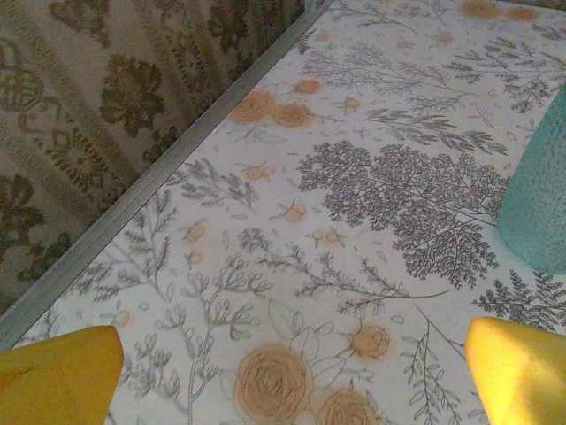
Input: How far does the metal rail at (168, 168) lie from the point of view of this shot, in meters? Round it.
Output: Estimated at 0.27 meters.
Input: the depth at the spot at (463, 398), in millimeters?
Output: The depth is 167 millimeters.
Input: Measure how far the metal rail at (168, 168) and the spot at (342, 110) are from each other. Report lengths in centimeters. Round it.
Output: 15 centimeters
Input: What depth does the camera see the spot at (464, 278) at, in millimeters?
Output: Around 200 millimeters.
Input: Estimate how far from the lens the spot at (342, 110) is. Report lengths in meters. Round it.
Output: 0.29 meters, roughly.
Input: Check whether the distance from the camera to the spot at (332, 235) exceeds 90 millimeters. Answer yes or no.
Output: yes
